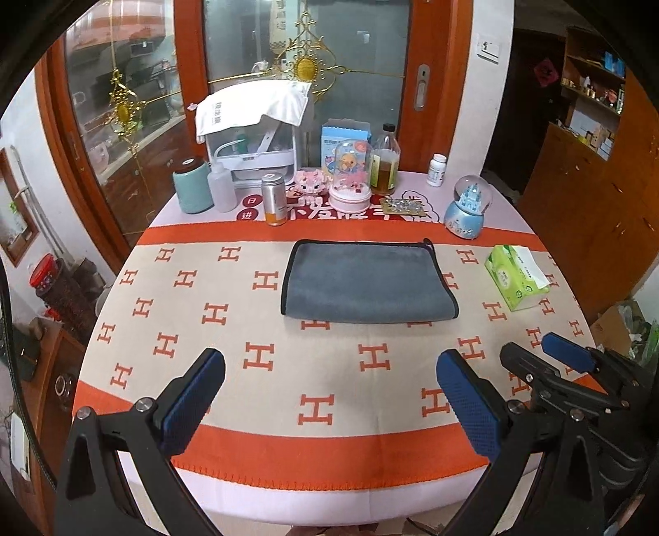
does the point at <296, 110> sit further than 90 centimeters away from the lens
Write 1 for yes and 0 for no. 0
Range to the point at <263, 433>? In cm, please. 28.8 centimeters
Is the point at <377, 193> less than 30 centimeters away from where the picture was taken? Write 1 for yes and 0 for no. 0
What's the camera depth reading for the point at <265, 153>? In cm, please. 58.8 centimeters
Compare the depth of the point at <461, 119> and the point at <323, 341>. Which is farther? The point at <461, 119>
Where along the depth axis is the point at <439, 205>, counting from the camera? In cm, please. 65.1 centimeters
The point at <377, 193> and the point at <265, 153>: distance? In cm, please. 32.0 centimeters
